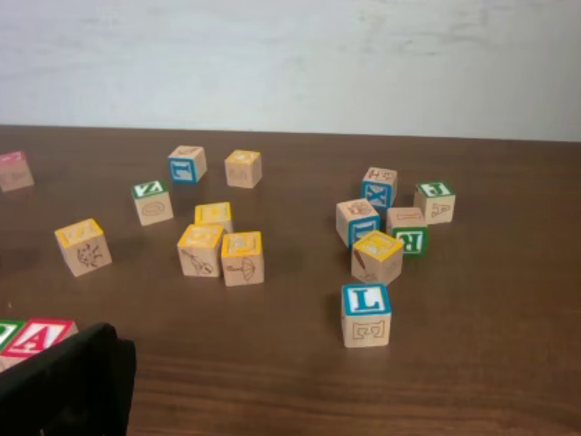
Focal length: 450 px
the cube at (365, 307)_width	3.2 cm
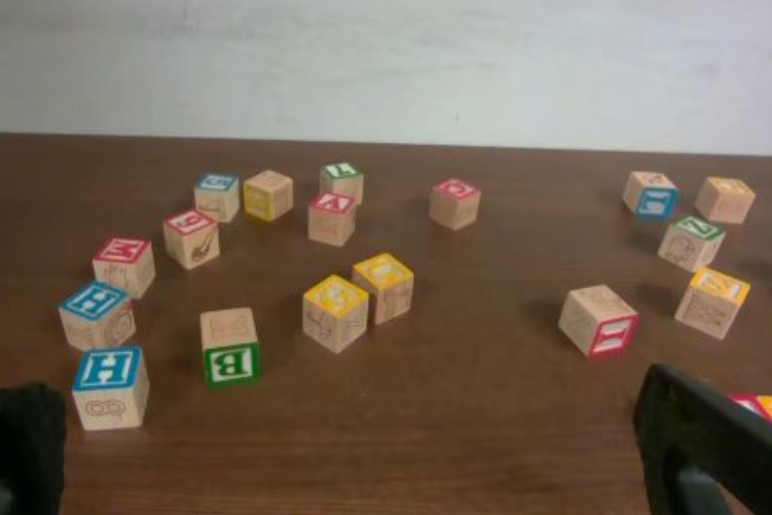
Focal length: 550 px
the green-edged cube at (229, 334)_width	2.9 cm
